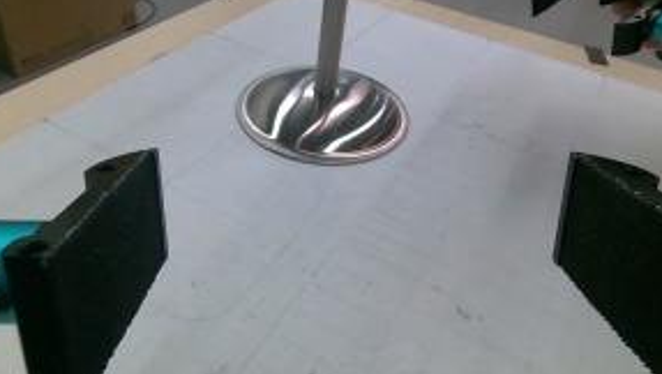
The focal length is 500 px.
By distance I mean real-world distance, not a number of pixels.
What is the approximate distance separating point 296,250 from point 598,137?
0.307m

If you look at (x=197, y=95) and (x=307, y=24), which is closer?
(x=197, y=95)

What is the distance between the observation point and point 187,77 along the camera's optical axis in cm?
45.5

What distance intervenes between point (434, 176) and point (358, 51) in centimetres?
20.1

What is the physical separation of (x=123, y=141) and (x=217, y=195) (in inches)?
3.74

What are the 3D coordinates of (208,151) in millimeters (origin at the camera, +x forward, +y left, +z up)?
(381, 94, 28)

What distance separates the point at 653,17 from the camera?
11.02 inches

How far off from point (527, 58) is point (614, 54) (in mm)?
284

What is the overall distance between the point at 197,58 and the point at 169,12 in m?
1.670

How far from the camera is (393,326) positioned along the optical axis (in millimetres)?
289

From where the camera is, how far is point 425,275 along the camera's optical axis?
0.317 metres

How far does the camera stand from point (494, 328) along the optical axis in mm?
296

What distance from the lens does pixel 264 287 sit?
298mm

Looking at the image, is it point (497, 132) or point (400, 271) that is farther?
point (497, 132)

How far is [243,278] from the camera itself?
0.300 metres

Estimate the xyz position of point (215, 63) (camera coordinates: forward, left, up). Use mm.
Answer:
(478, 113, 121)

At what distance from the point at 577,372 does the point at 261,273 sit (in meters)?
0.183

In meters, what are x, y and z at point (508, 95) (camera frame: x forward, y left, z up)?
(0.492, -0.174, 0.090)

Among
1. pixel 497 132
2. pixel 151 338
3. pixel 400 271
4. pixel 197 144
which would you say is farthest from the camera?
pixel 497 132

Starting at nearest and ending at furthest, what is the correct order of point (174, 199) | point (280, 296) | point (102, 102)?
1. point (280, 296)
2. point (174, 199)
3. point (102, 102)

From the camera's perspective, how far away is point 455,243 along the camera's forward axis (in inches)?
13.41

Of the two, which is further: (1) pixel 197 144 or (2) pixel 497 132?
(2) pixel 497 132

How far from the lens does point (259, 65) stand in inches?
19.08
